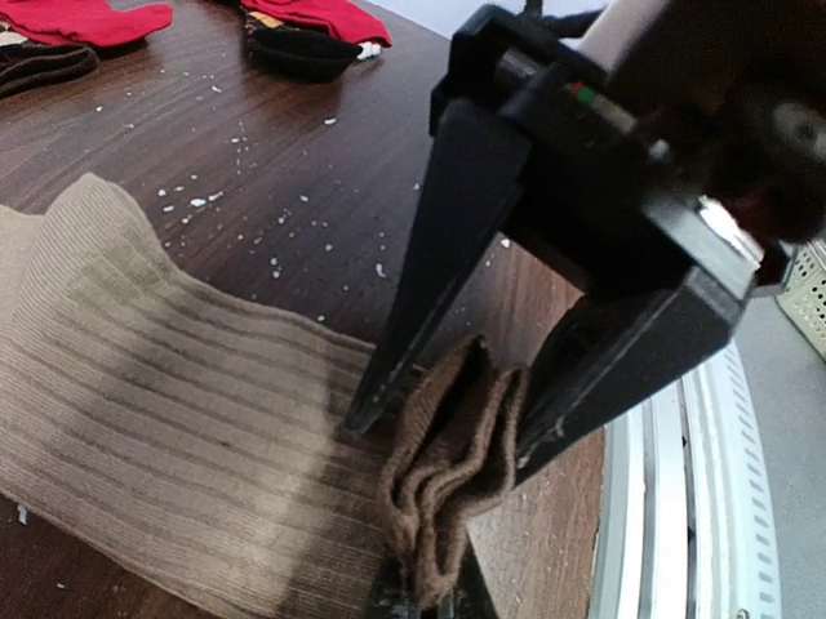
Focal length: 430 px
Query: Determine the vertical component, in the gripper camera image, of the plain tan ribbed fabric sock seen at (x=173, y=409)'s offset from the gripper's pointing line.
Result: 1.0 inches up
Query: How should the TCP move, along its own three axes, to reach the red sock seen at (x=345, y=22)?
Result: 2.6 inches left; 7.1 inches up; 11.2 inches forward
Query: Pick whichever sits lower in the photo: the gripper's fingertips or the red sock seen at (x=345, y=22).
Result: the gripper's fingertips
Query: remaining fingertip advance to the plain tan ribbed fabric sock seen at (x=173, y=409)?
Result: 0.6 inches
